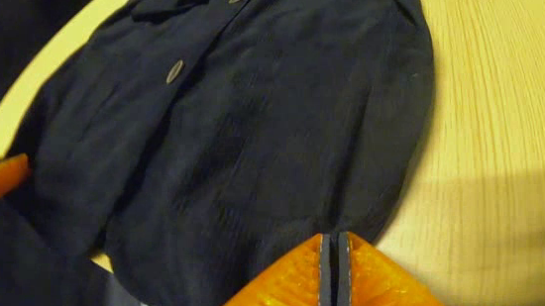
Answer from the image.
Query: Of the two, the spot at pixel (177,3) and the spot at pixel (474,54), which is closest to the camera?
Result: The spot at pixel (474,54).
Query: For the spot at pixel (507,13) and the spot at pixel (455,111), which is farther from the camera?
Result: The spot at pixel (507,13).
Query: Report the depth value at the spot at pixel (536,121).
Result: 159 millimeters.
Query: Let me know the depth of the spot at pixel (491,230).
Result: 137 millimeters.
Query: Camera distance of the spot at pixel (517,238)?
Result: 129 millimeters.
